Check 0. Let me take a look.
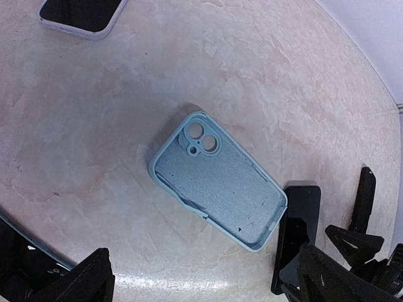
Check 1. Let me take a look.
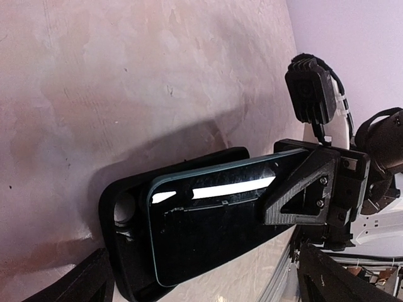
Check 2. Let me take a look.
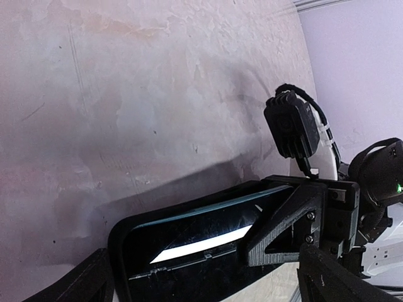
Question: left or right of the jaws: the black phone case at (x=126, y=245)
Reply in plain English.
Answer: Hmm, left.

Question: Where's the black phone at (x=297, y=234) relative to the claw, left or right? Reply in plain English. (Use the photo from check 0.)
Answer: right

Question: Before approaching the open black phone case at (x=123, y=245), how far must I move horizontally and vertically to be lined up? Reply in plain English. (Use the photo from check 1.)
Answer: 4.0 centimetres left and 0.3 centimetres up should do it.

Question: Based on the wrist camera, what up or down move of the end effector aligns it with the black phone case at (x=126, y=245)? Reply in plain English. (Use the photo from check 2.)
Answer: A correction of 0.5 centimetres up.

